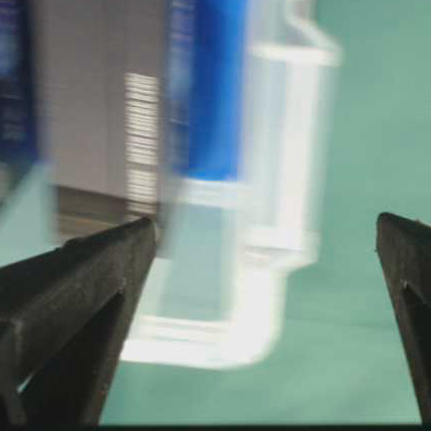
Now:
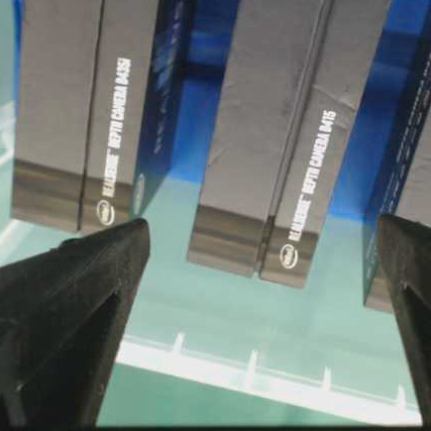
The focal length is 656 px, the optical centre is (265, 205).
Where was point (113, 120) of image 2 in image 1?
out of view
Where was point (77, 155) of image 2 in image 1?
out of view
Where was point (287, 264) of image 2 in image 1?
out of view
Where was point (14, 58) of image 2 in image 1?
out of view
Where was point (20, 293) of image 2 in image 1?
on the gripper
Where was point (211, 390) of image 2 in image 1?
hidden
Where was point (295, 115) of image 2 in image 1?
out of view
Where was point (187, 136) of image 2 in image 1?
out of view
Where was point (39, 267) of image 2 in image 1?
on the gripper
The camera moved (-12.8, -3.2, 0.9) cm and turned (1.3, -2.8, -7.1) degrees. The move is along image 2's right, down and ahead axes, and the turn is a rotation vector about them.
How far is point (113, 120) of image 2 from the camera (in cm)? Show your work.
In image 1: out of view, so can't triangulate
Estimated depth ~ 26.7 cm
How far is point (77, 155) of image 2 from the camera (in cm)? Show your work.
In image 1: out of view, so can't triangulate
Estimated depth ~ 27.4 cm
